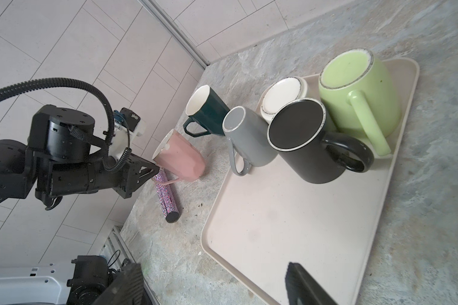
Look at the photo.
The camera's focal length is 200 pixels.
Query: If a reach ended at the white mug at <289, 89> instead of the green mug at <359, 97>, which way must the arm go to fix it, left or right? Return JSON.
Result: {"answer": "right"}
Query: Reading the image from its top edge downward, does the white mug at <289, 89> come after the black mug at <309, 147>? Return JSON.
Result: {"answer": "no"}
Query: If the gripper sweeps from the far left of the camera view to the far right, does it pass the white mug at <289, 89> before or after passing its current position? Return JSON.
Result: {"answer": "after"}
